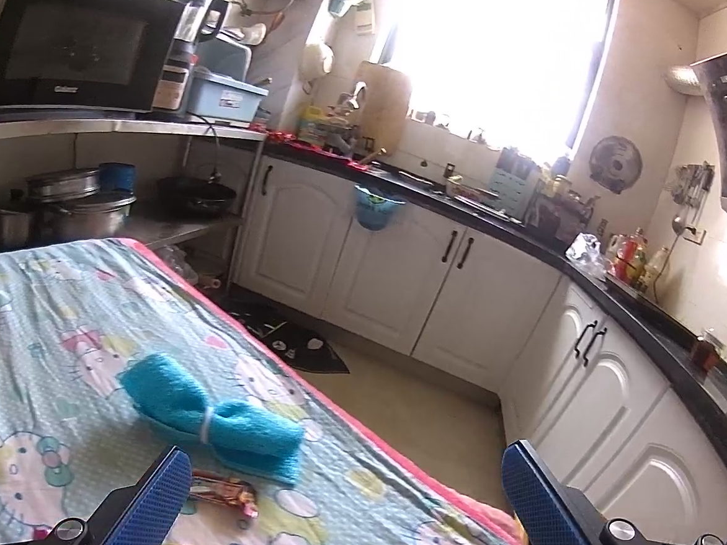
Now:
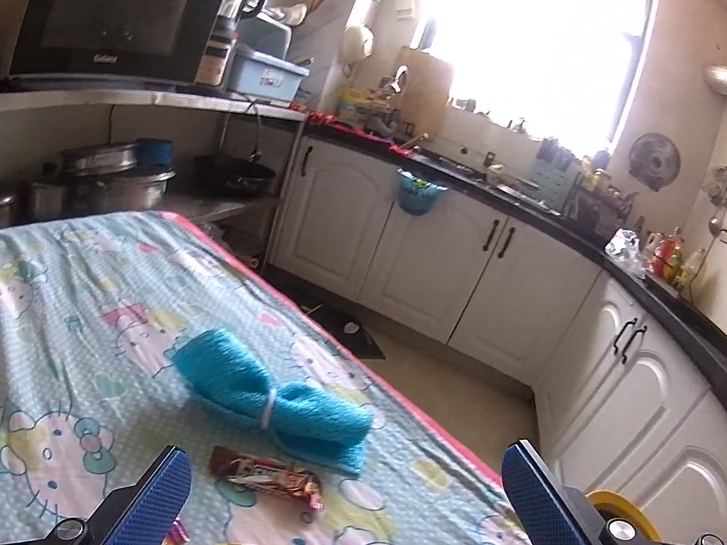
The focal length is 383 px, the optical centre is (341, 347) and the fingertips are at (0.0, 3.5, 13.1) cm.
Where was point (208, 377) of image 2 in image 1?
[150, 398]
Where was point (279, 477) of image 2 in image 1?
[217, 488]
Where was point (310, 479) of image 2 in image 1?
[245, 489]
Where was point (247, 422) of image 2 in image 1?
[188, 438]
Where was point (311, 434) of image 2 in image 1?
[245, 448]
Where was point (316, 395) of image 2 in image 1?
[250, 411]
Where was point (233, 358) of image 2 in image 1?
[172, 379]
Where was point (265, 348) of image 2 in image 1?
[209, 369]
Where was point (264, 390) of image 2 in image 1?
[201, 408]
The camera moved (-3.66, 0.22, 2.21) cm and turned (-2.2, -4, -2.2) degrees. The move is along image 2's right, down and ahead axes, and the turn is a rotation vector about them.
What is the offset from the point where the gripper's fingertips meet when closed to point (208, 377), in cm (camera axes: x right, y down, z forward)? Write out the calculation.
Match in image 1: (150, 398)
Lens distortion: too large to triangulate
Depth by eye ≈ 26.7 cm
Right of the camera ≈ -9.7 cm
Down from the camera ≈ 2.2 cm
Offset = (right, down, depth) - fingertips = (-9.7, 2.2, 26.7) - (0.0, 3.5, 13.1) = (-9.7, -1.3, 13.6) cm
Would the fingertips close on that exact spot? no
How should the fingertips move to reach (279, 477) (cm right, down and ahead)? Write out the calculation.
Match in image 1: (217, 488)
Lens distortion: too large to triangulate
Depth by eye ≈ 25.6 cm
Right of the camera ≈ -4.4 cm
Down from the camera ≈ 9.2 cm
Offset = (right, down, depth) - fingertips = (-4.4, 9.2, 25.6) - (0.0, 3.5, 13.1) = (-4.4, 5.7, 12.5) cm
Would the fingertips close on that exact spot? no
